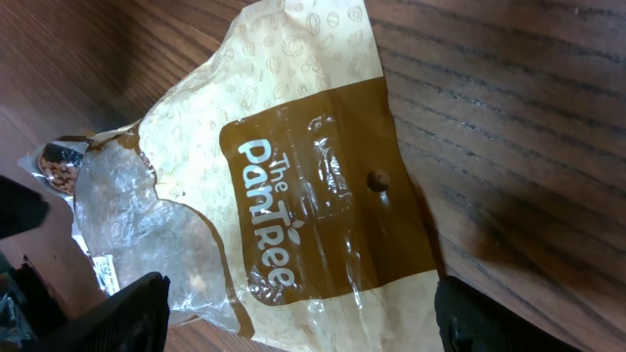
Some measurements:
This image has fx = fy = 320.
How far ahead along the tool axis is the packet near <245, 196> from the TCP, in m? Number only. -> 0.04
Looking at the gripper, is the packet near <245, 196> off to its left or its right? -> left
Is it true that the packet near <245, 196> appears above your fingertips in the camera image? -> yes
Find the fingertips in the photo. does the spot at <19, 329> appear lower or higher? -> lower
